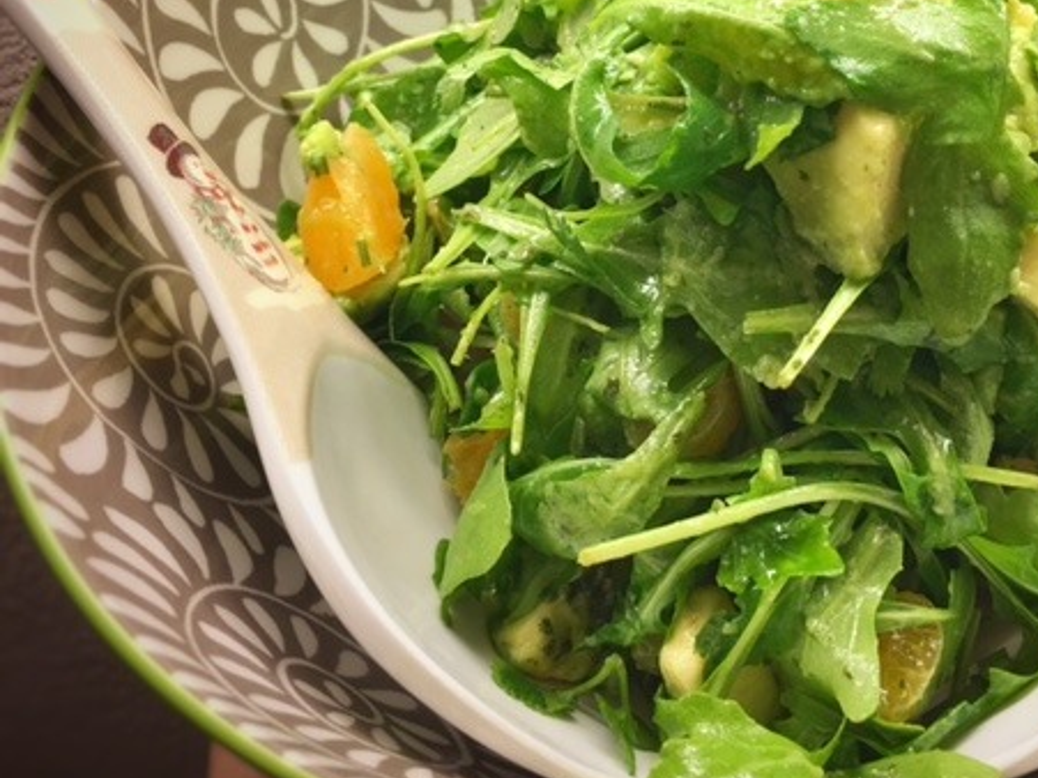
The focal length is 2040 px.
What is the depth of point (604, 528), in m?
0.313
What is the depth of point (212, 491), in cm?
33.0
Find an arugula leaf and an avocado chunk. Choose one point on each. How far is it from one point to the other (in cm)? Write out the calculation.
Arugula leaf: pixel (850, 622), depth ≈ 30.5 cm
Avocado chunk: pixel (850, 189), depth ≈ 29.4 cm
Gap in the image plane ≈ 6.5 cm
Depth gap = 30.5 − 29.4 = 1.1 cm
Straight-line distance = √(gap in the image plane² + depth gap²) = √(6.5² + 1.1²) = 6.6 cm
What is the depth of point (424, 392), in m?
0.355
